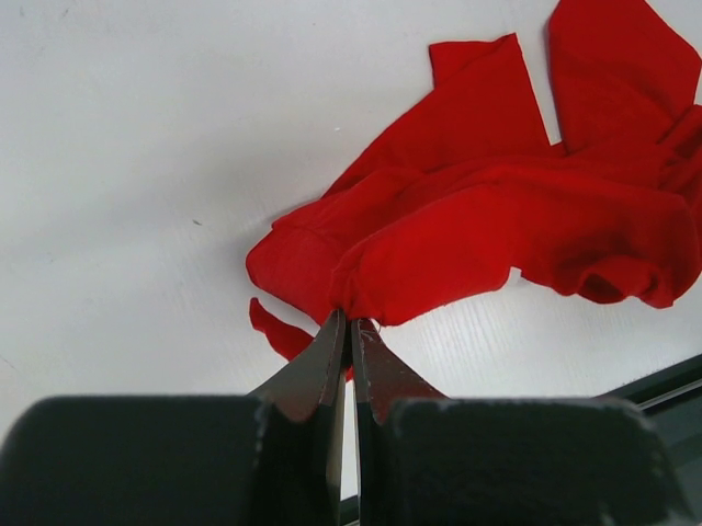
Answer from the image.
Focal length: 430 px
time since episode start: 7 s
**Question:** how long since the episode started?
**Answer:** 7 s

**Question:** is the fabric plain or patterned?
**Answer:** plain, no visible pattern

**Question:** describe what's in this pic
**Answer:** A dark two-fingered gripper is at a crumpled red cloth lying on a white surface.

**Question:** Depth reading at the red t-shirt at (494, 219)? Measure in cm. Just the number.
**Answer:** 31.4

